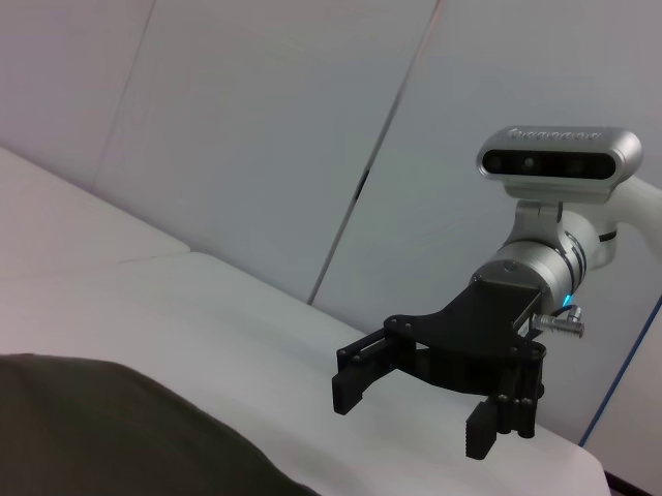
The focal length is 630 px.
Question: Of the point at <229, 74> and the point at <176, 440>, is the latter farther from the camera?
Answer: No

Question: How far is the point at <80, 283> from where the picture was taken? [centimeters] Number only.
Answer: 62.7

Question: between the point at <230, 193> and the point at <537, 66> which is further from camera
Answer: point at <230, 193>

Question: Find the depth of the point at <291, 332>. [centimeters] Number only.
Answer: 74.1

Question: How far is the point at <230, 193> from the point at <291, 332>? [centimeters] Number only.
Answer: 25.9

Question: Can you tell how far the point at <216, 316> is from the camera? [centimeters] Number only.
Answer: 69.0

